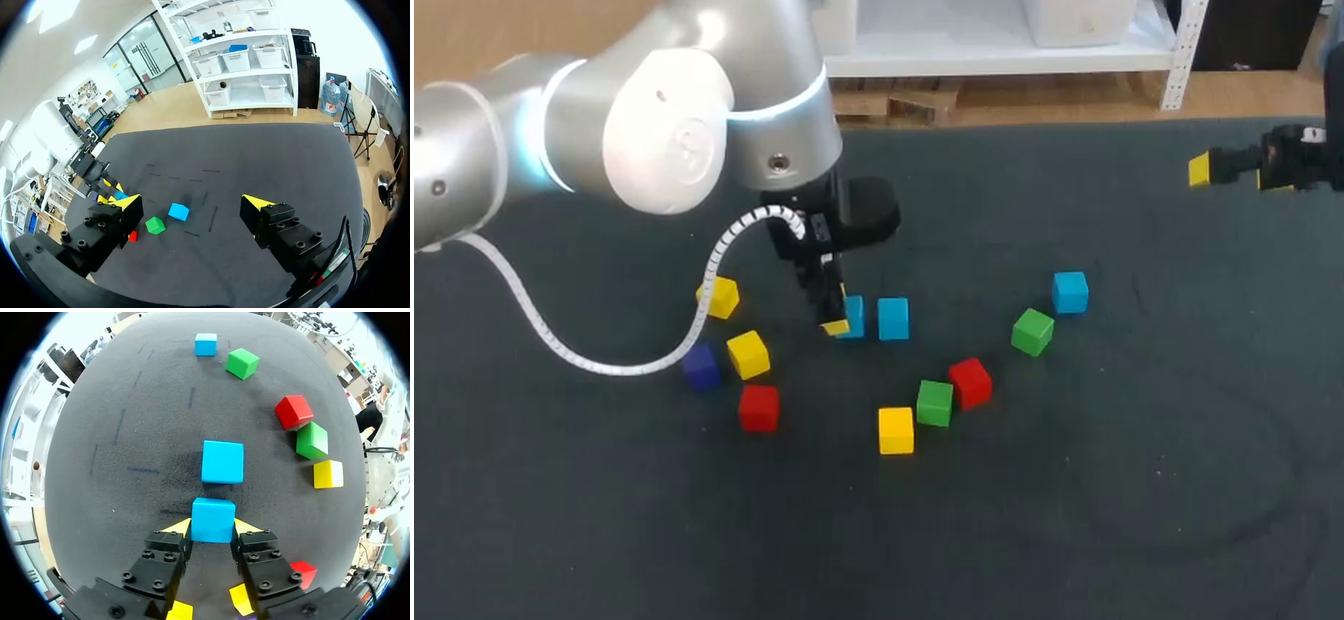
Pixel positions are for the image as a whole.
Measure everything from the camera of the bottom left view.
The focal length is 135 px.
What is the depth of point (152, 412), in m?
0.131
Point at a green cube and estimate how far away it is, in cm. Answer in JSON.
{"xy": [243, 364], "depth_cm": 12.2}
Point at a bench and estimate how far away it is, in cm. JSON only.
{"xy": [128, 440], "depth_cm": 12.5}
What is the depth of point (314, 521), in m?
0.124
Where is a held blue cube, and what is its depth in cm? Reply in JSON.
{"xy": [213, 519], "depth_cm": 9.1}
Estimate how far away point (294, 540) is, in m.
0.120
